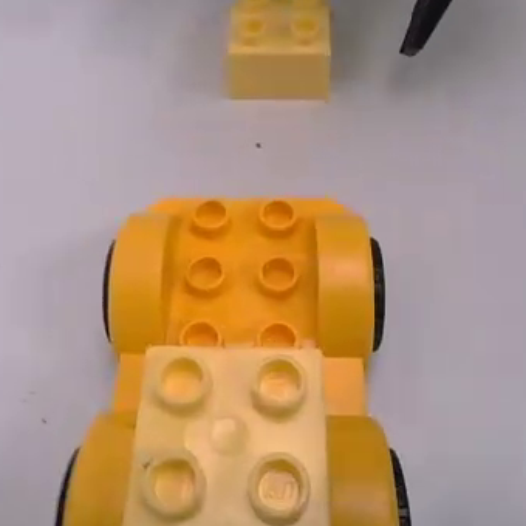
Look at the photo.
1. I want to know the distance between the gripper fingertips and the matching block located at (226, 454). Tell me briefly.
0.6 centimeters from the fingertips.
